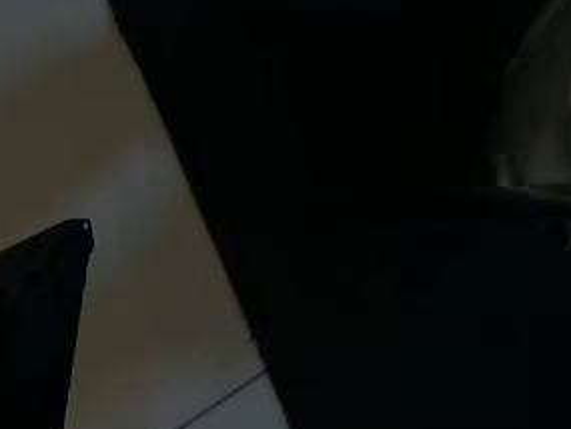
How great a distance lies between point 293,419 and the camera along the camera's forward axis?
718mm

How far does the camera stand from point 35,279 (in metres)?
0.091

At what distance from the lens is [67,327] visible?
98 millimetres

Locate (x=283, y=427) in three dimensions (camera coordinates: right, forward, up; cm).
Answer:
(-0.3, 72.6, -18.6)

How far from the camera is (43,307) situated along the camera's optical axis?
0.298 ft

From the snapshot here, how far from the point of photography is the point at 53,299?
94 mm

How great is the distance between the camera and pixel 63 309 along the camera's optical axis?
0.096 m

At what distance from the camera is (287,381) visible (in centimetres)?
69.8

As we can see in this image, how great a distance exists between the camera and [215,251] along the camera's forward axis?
65.9 cm

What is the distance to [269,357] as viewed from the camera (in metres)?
0.701
